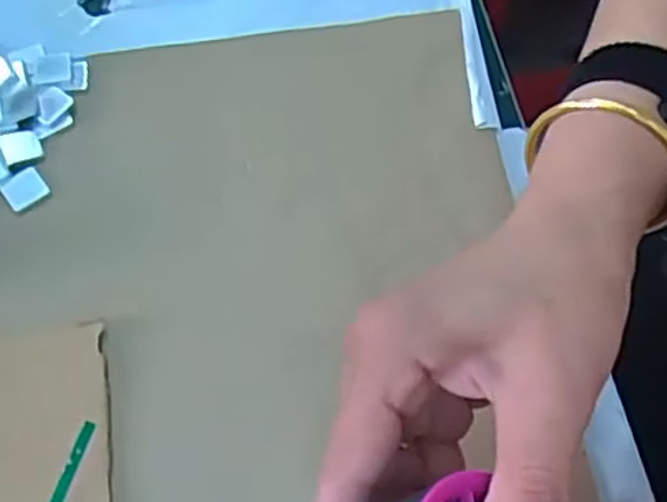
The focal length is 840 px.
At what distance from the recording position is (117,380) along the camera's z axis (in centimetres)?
37.8

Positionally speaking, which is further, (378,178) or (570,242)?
(378,178)

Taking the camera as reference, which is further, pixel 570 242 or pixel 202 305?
pixel 202 305

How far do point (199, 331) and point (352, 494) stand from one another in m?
0.152

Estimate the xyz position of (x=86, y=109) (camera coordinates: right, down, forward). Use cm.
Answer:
(-13.4, -7.7, 45.3)

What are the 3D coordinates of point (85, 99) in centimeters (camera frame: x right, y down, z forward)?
(-13.6, -8.3, 45.5)

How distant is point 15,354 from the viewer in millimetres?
384

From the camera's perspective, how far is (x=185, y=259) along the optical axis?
407 mm

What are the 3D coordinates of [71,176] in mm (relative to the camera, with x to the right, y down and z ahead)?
(-137, -39, 434)

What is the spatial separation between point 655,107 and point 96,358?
259mm

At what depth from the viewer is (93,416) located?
369mm

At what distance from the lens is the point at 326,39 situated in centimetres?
47.9

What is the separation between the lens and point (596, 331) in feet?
0.821

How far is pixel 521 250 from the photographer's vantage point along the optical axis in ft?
0.884

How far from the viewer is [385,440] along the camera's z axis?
0.838ft

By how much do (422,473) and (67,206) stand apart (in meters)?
0.233

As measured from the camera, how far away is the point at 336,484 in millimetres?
262

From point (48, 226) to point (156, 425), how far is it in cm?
12.1

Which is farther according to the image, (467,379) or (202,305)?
(202,305)

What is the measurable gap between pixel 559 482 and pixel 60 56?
1.189ft

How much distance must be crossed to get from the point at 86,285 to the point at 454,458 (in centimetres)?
19.6
